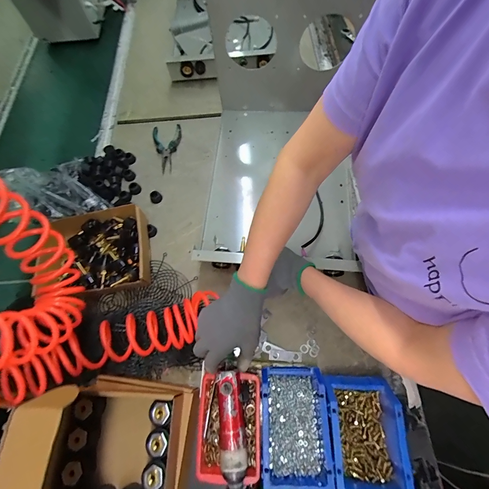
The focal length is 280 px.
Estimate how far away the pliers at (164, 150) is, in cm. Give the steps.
Edges: (156, 126), (162, 174)
Real span parallel to the image plane ~ 12.6 cm
Span in pixels = sqrt((162 - 156)**2 + (174 - 126)**2) = 48 px
Distance = focal length * real span / span in pixels = 280 * 12.6 / 48 = 73.5 cm
